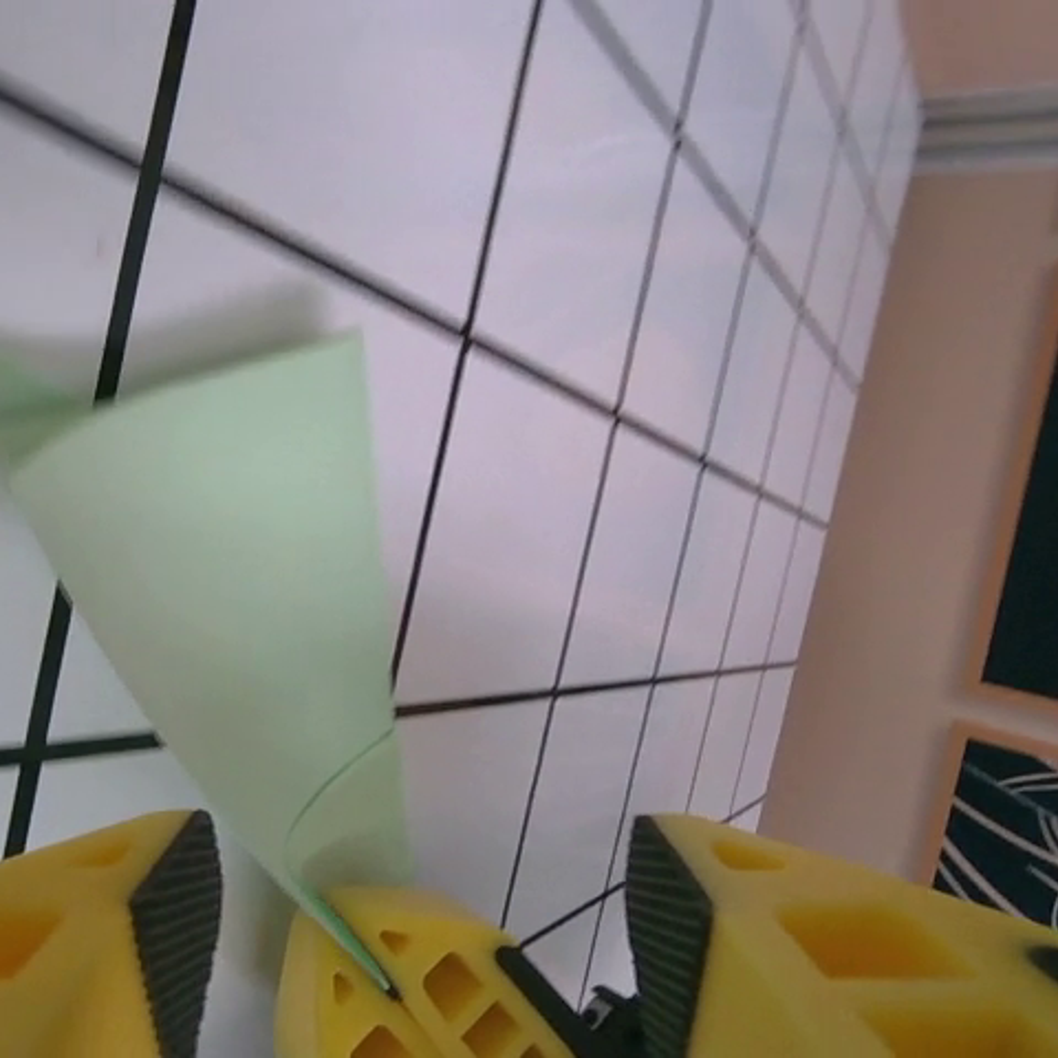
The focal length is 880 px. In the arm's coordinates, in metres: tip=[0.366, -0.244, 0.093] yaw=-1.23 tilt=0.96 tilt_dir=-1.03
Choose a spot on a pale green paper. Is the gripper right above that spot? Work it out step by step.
Pale green paper: at (201, 508)
Where the gripper would land: (5, 658)
Offset right in the picture ~ 0.039 m
Offset up in the picture ~ 0.017 m
Picture right, in the arm's axes = (cos(yaw), sin(yaw)) = (cos(-1.23), sin(-1.23)) = (0.334, -0.942)
Picture up, in the arm's axes = (-sin(yaw), cos(yaw)) = (0.942, 0.334)
Move = offset right * picture right + offset up * picture up = 0.039 * (0.334, -0.942) + 0.017 * (0.942, 0.334) = (0.029, -0.031) m
Target = tip + move = (0.366, -0.244) + (0.029, -0.031) = (0.395, -0.275) m
Length of the move = sqrt(0.029**2 + (-0.031)**2) = 0.042 m
Lined up (within 0.02 m)? 0.042 >= 0.02, so no
